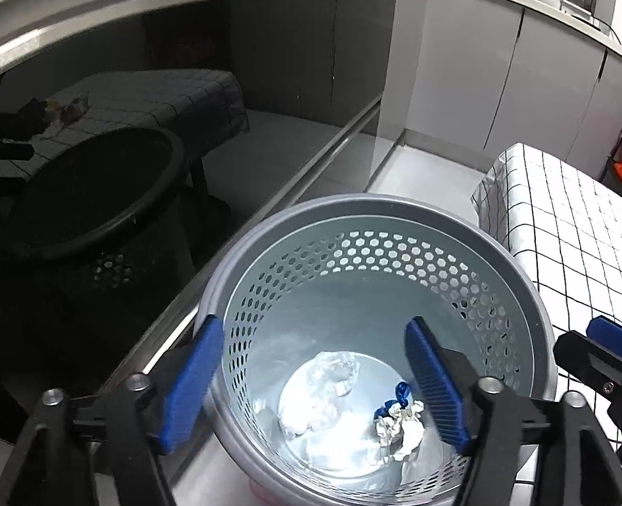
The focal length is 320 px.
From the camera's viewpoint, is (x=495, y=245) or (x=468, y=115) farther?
(x=468, y=115)

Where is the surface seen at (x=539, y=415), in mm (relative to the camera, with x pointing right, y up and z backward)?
(63, -46, -62)

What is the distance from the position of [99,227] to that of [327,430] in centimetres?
34.8

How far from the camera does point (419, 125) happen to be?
1.191 meters

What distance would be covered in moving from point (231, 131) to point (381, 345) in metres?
0.328

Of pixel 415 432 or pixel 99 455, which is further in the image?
pixel 415 432

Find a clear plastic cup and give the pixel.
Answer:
[315,435]

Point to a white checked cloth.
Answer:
[598, 244]

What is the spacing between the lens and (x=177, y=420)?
7.3 centimetres

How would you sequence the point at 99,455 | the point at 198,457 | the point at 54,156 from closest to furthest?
the point at 54,156 → the point at 99,455 → the point at 198,457

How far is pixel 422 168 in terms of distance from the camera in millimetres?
1177

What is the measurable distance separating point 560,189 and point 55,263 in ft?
2.002

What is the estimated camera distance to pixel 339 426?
37.0 cm

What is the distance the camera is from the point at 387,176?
1.119 metres

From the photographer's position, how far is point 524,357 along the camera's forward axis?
20.2 cm

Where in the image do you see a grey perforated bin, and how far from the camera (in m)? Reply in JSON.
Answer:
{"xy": [510, 286], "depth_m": 0.235}

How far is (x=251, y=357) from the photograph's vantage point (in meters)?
0.278

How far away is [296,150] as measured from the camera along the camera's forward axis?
1.357 feet

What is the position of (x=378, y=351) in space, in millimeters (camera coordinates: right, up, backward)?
(95, -139, -423)

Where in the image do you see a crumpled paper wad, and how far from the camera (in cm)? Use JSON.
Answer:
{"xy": [398, 427], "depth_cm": 34.0}

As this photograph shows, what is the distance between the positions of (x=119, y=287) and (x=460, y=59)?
125.0 cm
